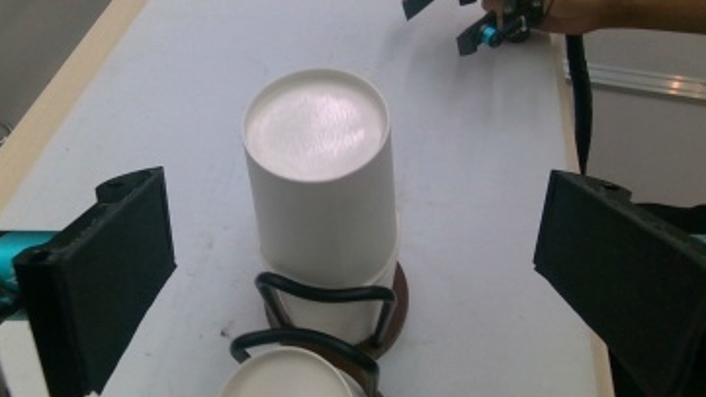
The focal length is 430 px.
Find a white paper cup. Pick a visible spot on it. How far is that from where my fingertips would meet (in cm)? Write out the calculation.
Where the fingertips would meet: at (351, 211), depth ≈ 11.4 cm
White paper cup: at (315, 122), depth ≈ 16.2 cm
Ahead = object depth - fingertip depth = 16.2 - 11.4 = 4.8 cm
Right of the fingertips ≈ -0.9 cm
Down from the fingertips ≈ -3.1 cm
Distance = √(ahead² + right² + down²) = √(4.8² + (-0.9)² + (-3.1)²) = 5.8 cm
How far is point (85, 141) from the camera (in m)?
0.430
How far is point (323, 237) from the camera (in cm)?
17.0
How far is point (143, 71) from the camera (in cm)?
48.2
